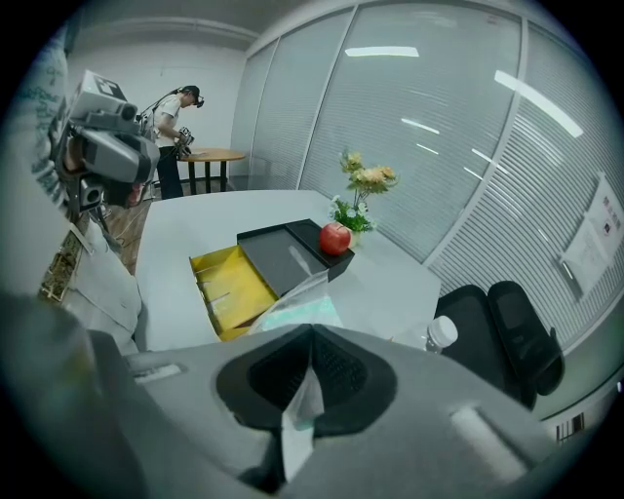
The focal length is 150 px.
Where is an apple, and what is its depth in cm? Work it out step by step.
Pixel: (335, 238)
Endpoints: (320, 230), (347, 248)
Apparent size = sqrt((347 - 320)^2 + (248 - 230)^2) = 32 px
Actual size: about 7.8 cm
Depth = focal length * actual size / apparent size = 150 * 7.8 / 32 = 36.6 cm
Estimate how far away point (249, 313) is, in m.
0.274
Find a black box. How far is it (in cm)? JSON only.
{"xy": [289, 255], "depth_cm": 35.6}
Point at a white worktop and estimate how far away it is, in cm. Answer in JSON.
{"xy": [185, 229], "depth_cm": 39.7}
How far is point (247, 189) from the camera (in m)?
2.123
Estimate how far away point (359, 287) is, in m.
0.430
